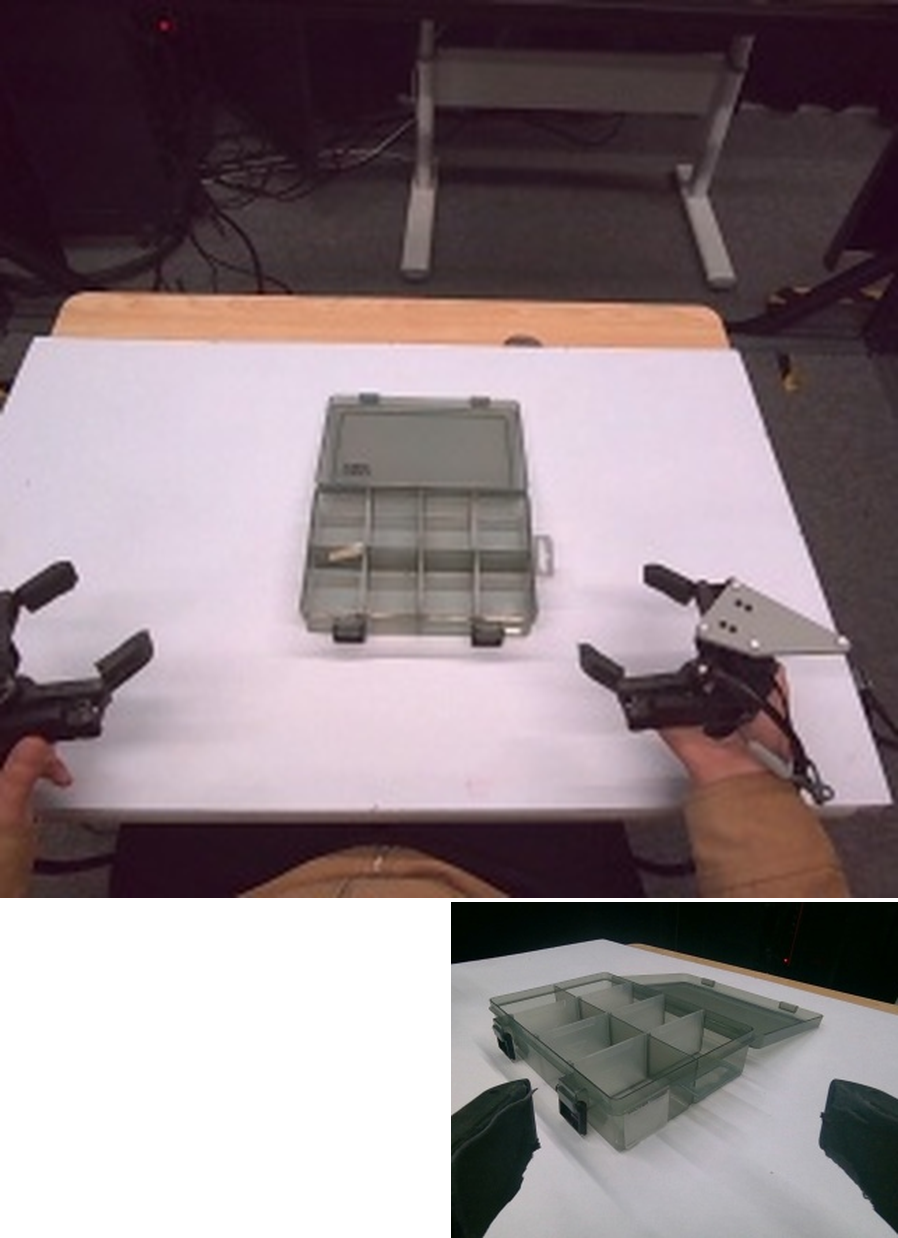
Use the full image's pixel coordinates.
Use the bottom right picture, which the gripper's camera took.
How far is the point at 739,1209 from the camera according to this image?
156 millimetres

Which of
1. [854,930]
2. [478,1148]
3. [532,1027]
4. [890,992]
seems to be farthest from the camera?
[890,992]

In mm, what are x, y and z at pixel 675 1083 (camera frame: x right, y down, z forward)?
(0, 8, 178)

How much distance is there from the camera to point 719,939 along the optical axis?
5.109 ft

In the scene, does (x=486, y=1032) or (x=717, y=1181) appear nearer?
(x=717, y=1181)

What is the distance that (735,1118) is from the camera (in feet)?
0.697

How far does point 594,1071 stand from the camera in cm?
19.8

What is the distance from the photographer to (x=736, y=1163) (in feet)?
0.592

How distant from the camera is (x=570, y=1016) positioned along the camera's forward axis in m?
0.273

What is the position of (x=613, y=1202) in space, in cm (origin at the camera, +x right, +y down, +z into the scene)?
(-3.1, 6.7, 15.3)

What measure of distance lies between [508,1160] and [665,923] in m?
1.512

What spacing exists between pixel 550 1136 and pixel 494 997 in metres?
0.158

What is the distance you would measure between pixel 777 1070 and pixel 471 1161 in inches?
9.67

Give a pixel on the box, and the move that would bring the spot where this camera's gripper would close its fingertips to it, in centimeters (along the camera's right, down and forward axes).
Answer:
(613,1051), offset (-4.1, -1.9, 8.9)

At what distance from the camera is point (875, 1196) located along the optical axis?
7.2 centimetres

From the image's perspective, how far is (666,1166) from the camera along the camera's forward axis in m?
0.174

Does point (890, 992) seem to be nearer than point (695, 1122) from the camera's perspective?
No
